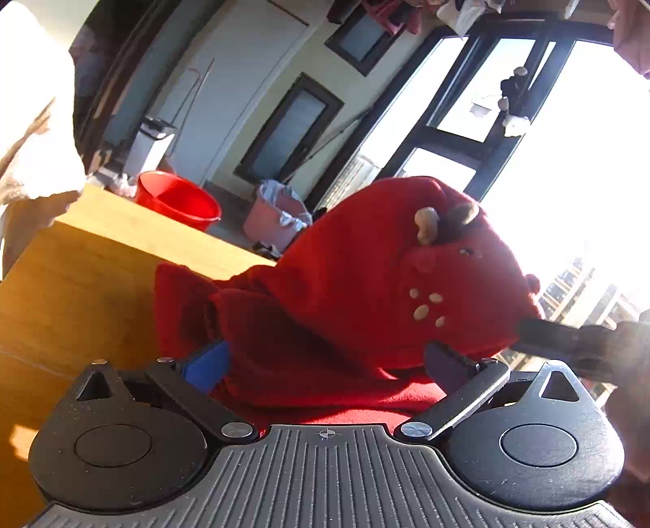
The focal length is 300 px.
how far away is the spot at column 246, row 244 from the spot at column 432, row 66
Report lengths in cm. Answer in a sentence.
In the real scene, the spot at column 432, row 66 and the spot at column 246, row 244 are separated by 198.3 centimetres, point to point.

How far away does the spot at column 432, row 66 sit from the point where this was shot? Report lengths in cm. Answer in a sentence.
From the lens, the spot at column 432, row 66 is about 194.3 centimetres away.

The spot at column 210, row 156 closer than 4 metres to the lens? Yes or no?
Yes

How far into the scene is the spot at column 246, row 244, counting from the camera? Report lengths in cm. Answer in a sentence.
From the lens, the spot at column 246, row 244 is about 180.1 centimetres away.

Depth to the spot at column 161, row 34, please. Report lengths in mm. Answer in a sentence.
In camera coordinates, the spot at column 161, row 34 has a depth of 901 millimetres.

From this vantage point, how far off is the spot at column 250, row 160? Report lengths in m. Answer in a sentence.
Relative to the camera, the spot at column 250, row 160 sits at a depth of 2.202 metres.

